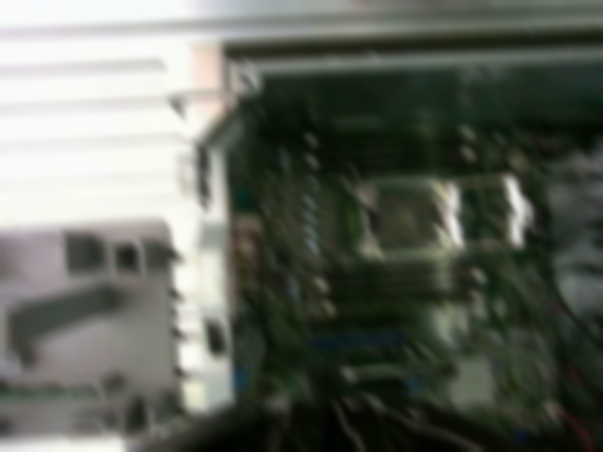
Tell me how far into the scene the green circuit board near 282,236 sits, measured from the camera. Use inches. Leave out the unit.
14.2
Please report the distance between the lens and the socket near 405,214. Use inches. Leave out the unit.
14.2
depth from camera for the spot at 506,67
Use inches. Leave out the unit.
8.9
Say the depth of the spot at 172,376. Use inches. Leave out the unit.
14.5
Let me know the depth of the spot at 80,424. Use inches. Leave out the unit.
13.5
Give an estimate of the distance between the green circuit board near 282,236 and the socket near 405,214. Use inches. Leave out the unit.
4.8
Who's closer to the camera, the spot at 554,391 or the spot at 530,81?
spot at 530,81
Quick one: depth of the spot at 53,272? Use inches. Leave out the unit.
13.2
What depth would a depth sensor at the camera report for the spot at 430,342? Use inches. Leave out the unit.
14.2
